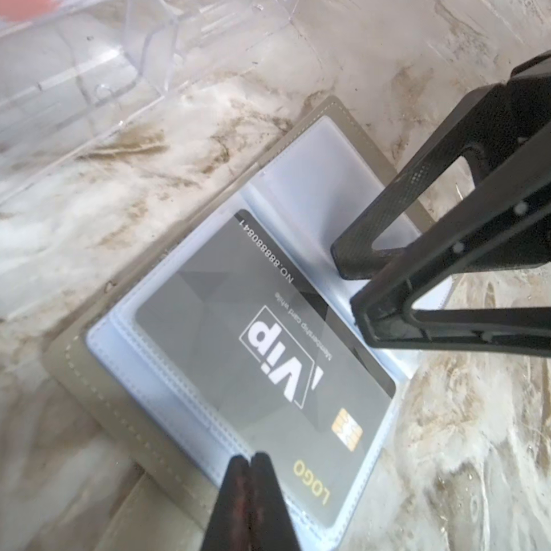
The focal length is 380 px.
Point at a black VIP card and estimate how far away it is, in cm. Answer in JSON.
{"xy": [238, 318], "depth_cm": 12.7}
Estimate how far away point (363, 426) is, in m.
0.136
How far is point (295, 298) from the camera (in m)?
0.140
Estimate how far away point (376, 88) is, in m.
0.218
